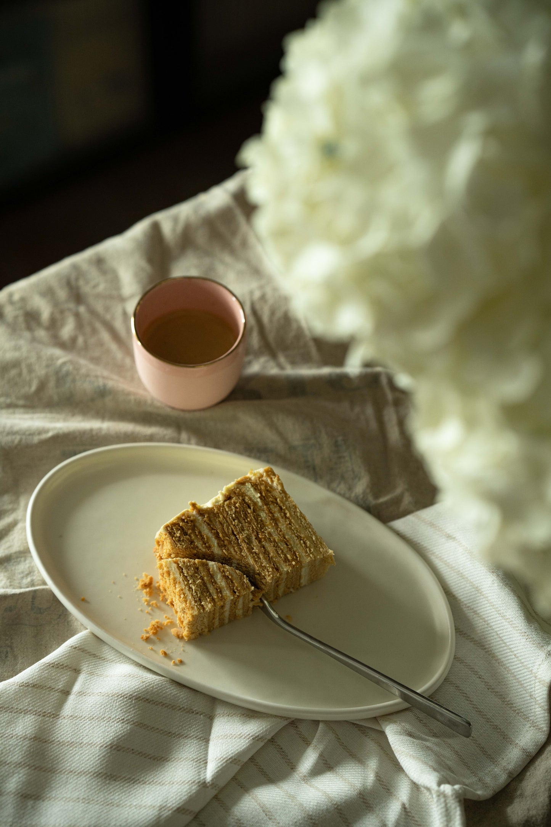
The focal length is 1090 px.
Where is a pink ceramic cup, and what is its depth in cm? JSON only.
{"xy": [188, 376], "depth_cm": 67.7}
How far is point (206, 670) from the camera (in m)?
0.623
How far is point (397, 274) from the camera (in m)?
0.423
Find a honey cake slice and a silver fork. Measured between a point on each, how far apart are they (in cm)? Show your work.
Honey cake slice: pixel (251, 535), depth ≈ 64.8 cm
Silver fork: pixel (376, 676), depth ≈ 61.8 cm
Gap across the image ≈ 10.5 cm
Depth gap = 64.8 - 61.8 = 3.0 cm
Total distance = √(gap across the image² + depth gap²) = √(10.5² + 3.0²) = 10.9 cm
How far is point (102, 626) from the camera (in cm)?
63.4
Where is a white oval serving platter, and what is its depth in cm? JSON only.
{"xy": [248, 652], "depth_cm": 63.1}
